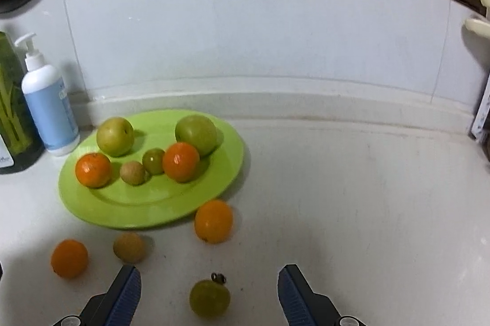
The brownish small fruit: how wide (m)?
About 0.028 metres, judging by the image.
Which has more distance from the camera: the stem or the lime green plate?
The lime green plate is the farther one.
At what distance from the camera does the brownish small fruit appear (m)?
Close to 0.217 metres.
